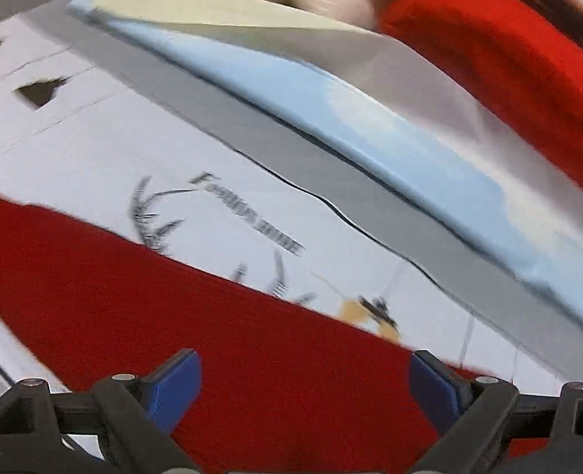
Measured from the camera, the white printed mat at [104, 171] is 36.6 cm away.
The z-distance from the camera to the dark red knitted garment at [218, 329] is 30.3 cm.
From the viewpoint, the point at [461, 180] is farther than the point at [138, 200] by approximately 16.8 cm.
